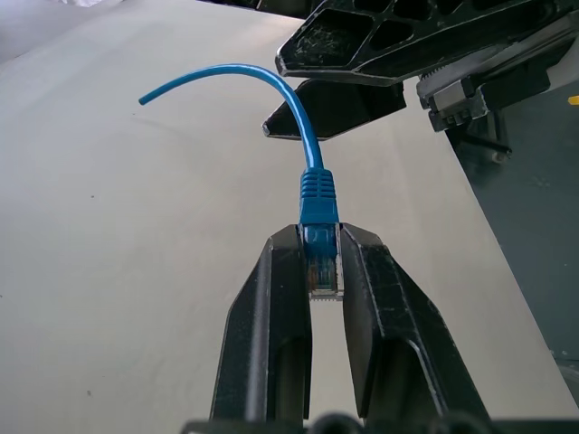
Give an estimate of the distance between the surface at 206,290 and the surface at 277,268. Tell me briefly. It comes to 4.0 in.
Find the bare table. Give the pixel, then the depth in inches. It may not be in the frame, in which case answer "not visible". 136,271, 6.6 in
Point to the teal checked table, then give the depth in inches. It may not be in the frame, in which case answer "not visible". not visible
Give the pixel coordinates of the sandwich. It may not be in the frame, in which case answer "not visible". not visible
